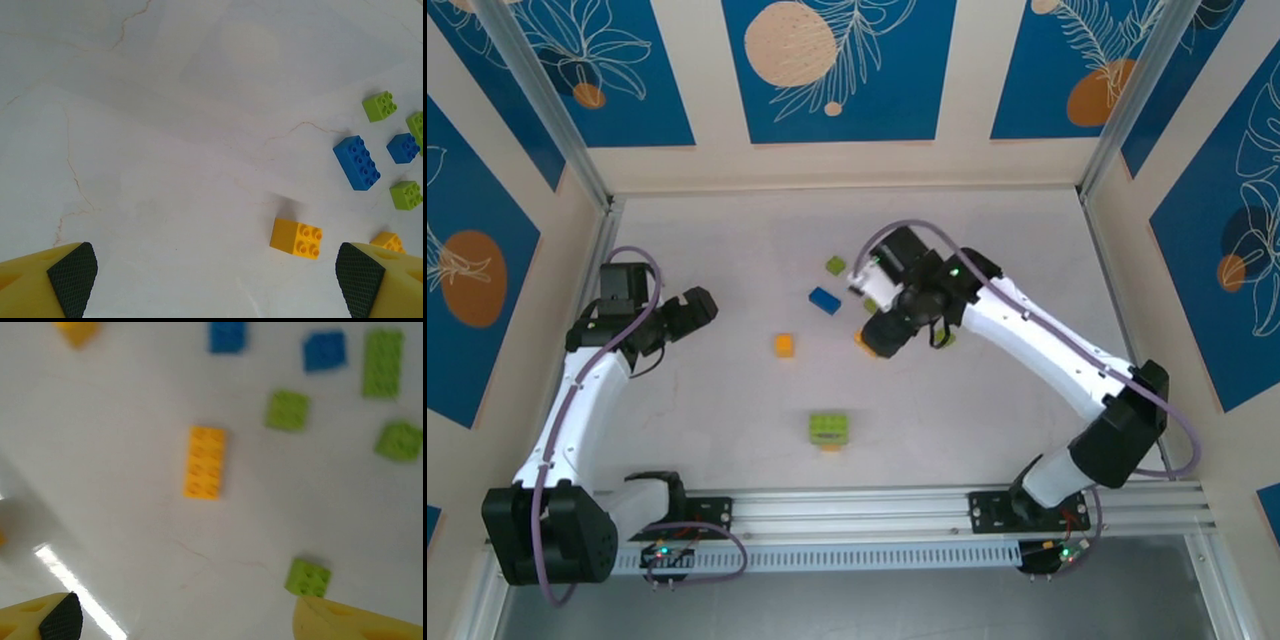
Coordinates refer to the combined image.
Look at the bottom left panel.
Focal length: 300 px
Please check if the long orange brick at <204, 462>'s width goes beyond 5.6 cm.
=> no
Estimate depth: the long orange brick at <204, 462>. I need it in cm. Leave out the unit.
=> 26.2
how long the long orange brick at <204, 462> is? I need it in cm. Leave out the unit.
=> 6.4
